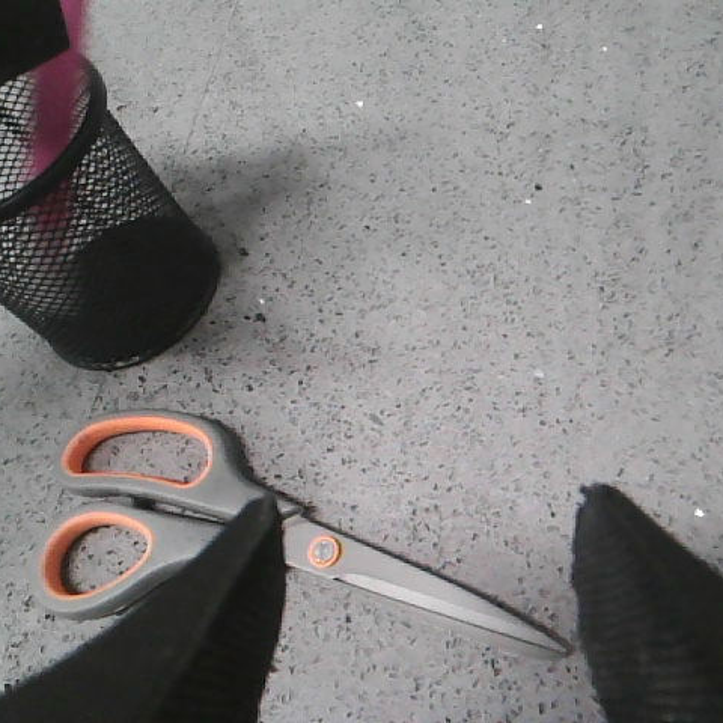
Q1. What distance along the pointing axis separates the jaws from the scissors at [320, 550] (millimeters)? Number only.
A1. 105

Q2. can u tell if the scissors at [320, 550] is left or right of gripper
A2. left

